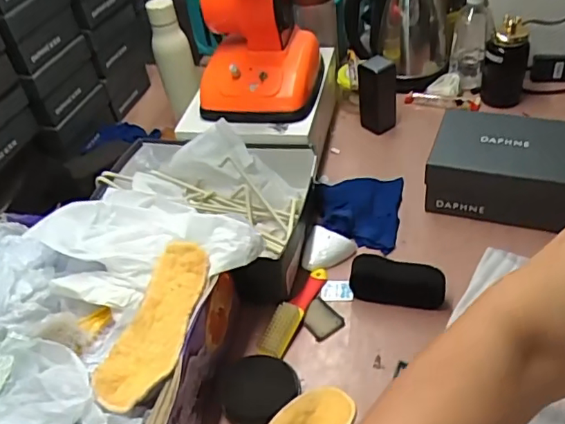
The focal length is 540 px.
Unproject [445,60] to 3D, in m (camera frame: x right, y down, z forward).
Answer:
(0.342, -0.317, 1.149)

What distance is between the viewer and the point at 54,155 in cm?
99.5

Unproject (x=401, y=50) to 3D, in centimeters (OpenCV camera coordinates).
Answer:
(23.4, -31.4, 107.6)

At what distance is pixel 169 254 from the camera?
0.633 m

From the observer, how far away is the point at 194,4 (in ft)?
3.779

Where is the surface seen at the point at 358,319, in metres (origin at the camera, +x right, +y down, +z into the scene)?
(0.103, 0.146, 0.723)

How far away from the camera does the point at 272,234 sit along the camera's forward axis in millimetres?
838

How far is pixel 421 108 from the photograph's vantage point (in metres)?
1.082

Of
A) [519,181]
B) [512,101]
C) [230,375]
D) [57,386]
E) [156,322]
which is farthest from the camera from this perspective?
[512,101]

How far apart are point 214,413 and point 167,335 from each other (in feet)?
0.447

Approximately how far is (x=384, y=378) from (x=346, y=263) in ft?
0.621

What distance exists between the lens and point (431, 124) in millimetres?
1060

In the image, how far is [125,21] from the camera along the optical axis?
1143mm

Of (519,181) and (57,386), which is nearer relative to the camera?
(57,386)

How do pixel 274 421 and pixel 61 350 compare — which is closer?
pixel 61 350

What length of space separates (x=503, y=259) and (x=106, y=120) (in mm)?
816

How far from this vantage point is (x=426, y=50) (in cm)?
121.7

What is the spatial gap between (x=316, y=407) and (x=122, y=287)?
0.260 meters

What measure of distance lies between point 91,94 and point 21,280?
528 mm

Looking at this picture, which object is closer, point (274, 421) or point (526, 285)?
point (526, 285)

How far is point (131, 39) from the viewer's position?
1.176 metres

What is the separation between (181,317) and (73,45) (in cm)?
63.3

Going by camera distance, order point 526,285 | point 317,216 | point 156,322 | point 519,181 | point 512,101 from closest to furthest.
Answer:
point 526,285
point 156,322
point 519,181
point 317,216
point 512,101
